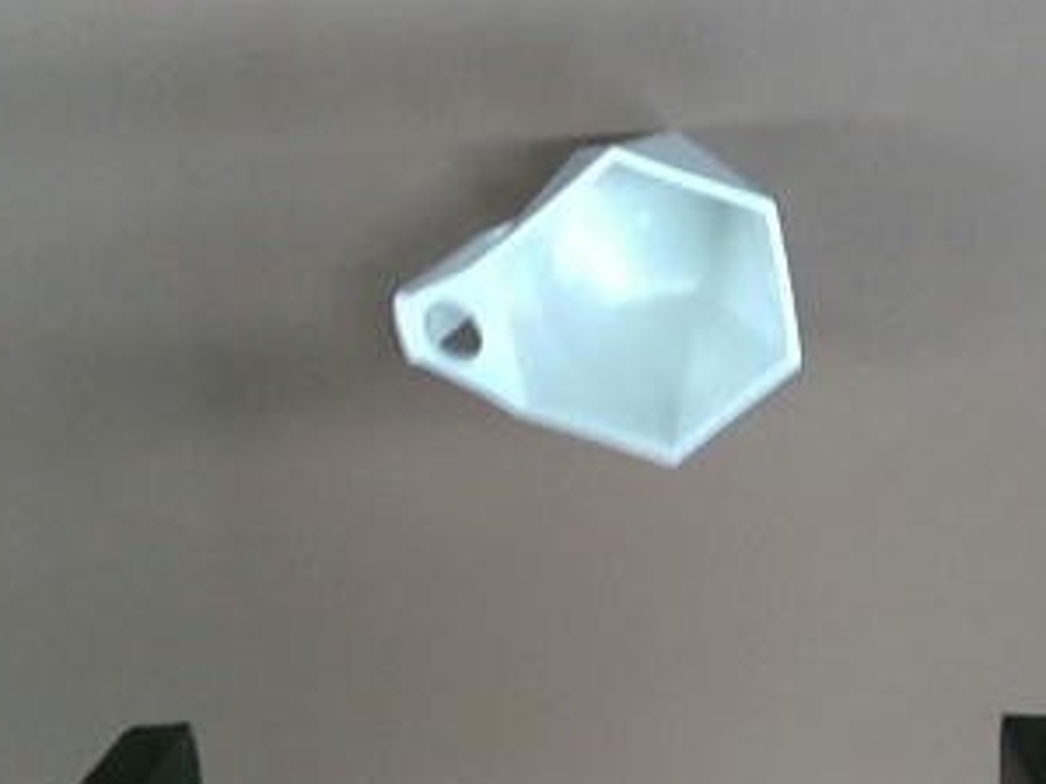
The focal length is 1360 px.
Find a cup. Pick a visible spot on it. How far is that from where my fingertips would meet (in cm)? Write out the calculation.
Where the fingertips would meet: pixel (601, 743), depth ~ 16.4 cm
Cup: pixel (631, 299), depth ~ 42.4 cm
Forward = object depth - fingertip depth = 42.4 - 16.4 = 26.0 cm
Right of the fingertips ~ -0.8 cm
Down from the fingertips ~ -4.5 cm
Total distance = sqrt(forward**2 + right**2 + down**2) = sqrt(26.0**2 + (-0.8)**2 + (-4.5)**2) = 26.4 cm
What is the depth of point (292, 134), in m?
0.441
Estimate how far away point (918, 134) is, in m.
0.443
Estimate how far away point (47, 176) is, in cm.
43.6
